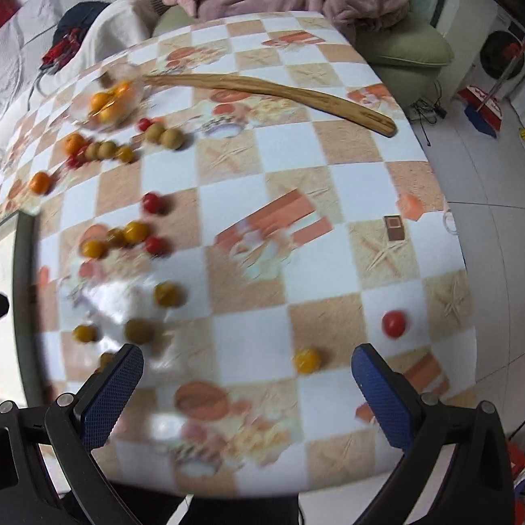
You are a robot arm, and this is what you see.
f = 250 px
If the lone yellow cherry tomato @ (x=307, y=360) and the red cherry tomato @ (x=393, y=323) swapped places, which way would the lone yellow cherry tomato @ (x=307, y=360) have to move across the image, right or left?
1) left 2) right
2
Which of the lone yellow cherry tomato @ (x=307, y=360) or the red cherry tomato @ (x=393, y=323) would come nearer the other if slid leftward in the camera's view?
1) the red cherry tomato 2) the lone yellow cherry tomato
1
